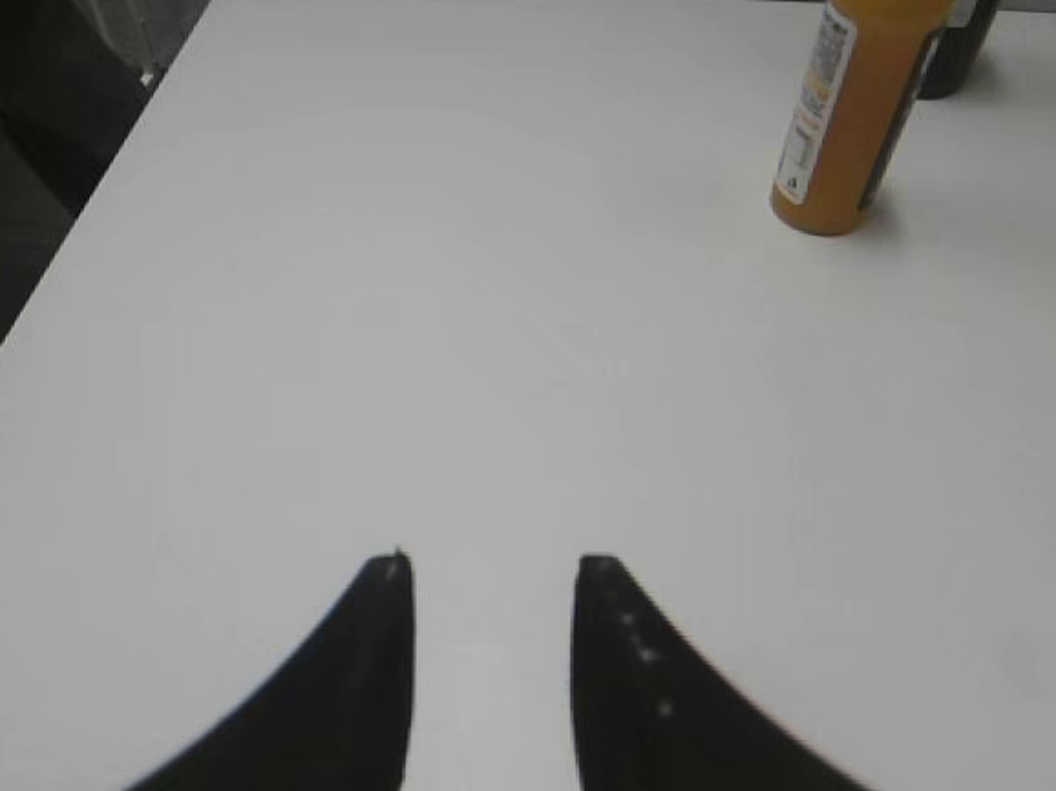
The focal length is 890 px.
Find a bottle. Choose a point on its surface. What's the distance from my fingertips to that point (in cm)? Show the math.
Where the fingertips would meet: pixel (493, 628), depth: about 12.0 cm
Bottle: pixel (883, 19), depth: about 40.5 cm
Forward = object depth - fingertip depth = 40.5 - 12.0 = 28.5 cm
Right of the fingertips: about 18.0 cm
Down from the fingertips: about -19.7 cm
Total distance = sqrt(forward^2 + right^2 + down^2) = sqrt(28.5^2 + 18.0^2 + (-19.7)^2) = 39.0 cm
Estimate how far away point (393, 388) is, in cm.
44.3
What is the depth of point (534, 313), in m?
0.469
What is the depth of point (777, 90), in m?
0.579
